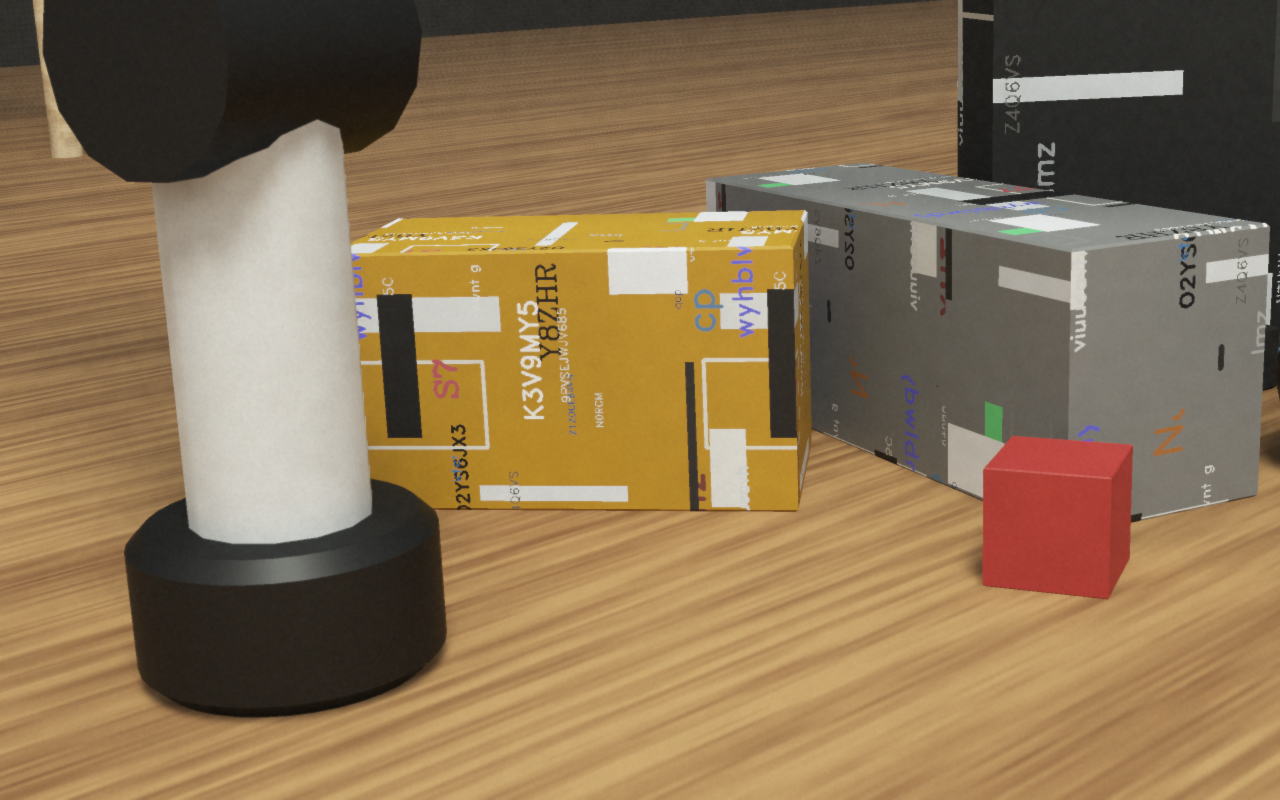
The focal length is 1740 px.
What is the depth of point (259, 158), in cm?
35.0
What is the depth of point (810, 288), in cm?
56.0
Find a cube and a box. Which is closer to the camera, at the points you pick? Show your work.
Cube: pixel (1057, 516), depth ~ 41.3 cm
Box: pixel (588, 360), depth ~ 48.6 cm
Compare the depths: 41.3 < 48.6
Closer to the camera: cube
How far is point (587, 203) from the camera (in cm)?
114.5
